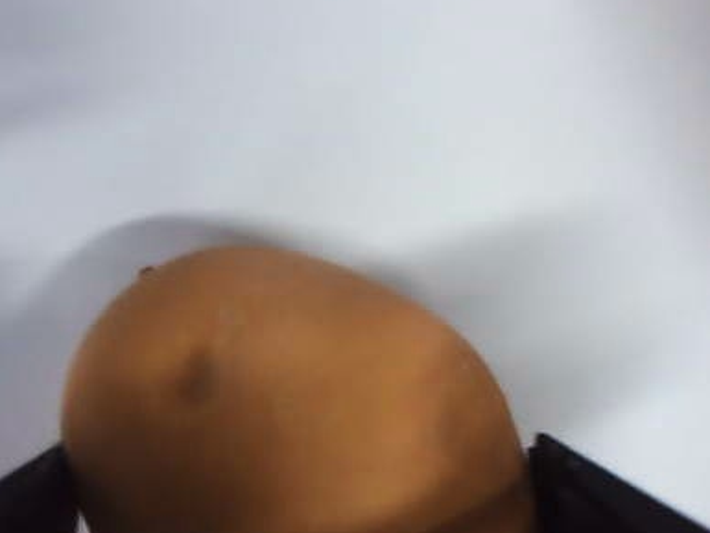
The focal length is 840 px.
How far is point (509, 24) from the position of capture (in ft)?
0.621

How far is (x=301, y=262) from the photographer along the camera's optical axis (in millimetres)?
129

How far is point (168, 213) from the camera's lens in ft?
0.570

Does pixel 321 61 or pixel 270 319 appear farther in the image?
pixel 321 61

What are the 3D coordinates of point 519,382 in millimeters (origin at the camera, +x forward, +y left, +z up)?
(181, -35, -25)

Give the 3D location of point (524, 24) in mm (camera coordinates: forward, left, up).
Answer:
(190, -37, 53)

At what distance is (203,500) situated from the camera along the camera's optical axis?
104 millimetres

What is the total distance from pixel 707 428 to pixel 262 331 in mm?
121

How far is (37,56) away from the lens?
0.170 meters

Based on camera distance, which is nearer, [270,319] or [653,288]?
[270,319]

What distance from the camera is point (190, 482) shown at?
104 mm

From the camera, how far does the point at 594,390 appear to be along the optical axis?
0.185 meters

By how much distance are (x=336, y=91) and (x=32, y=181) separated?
67mm

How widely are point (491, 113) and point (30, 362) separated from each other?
0.111 metres

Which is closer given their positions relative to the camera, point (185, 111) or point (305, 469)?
point (305, 469)

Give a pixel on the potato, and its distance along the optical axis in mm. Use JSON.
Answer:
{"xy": [312, 500], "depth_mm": 103}

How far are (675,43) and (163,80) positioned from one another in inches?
4.55

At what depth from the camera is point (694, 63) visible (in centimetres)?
19.8
